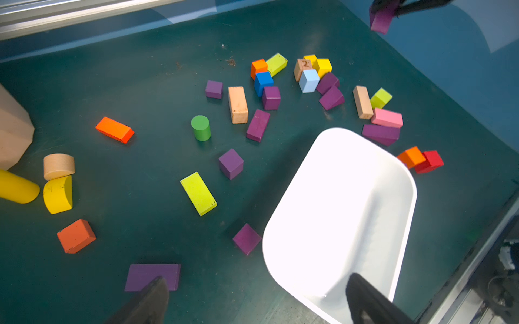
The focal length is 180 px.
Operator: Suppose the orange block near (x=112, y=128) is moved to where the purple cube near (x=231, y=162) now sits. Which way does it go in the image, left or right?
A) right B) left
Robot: A
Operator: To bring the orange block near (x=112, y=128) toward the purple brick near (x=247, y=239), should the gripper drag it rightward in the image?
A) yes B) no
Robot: A
